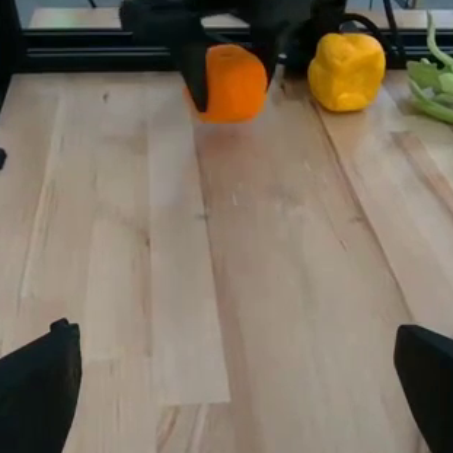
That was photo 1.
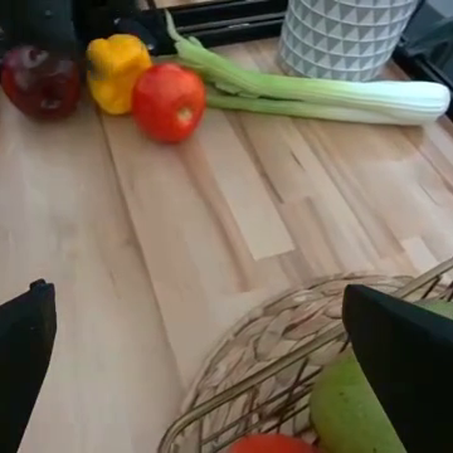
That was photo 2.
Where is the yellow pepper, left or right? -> left
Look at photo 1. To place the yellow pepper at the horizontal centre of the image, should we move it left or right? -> left
